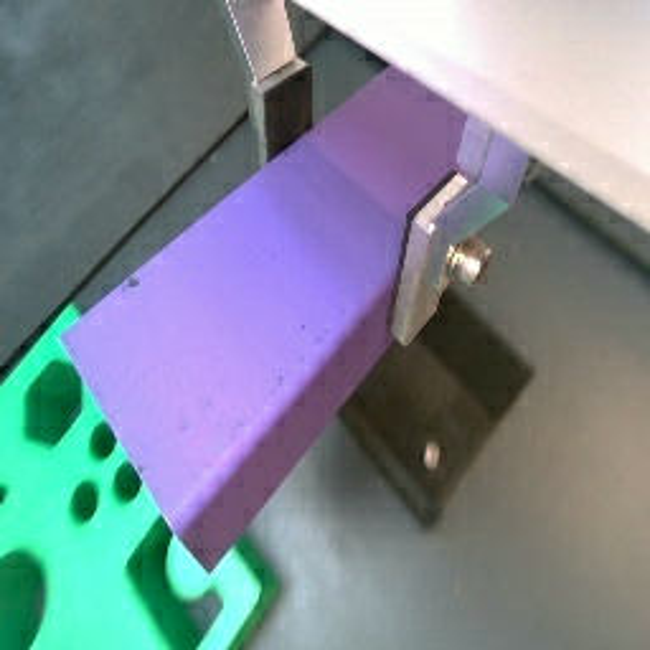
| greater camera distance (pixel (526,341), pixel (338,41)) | Pixel (338,41). |
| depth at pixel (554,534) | 26.2 centimeters. |
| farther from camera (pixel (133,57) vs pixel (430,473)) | Pixel (133,57). |
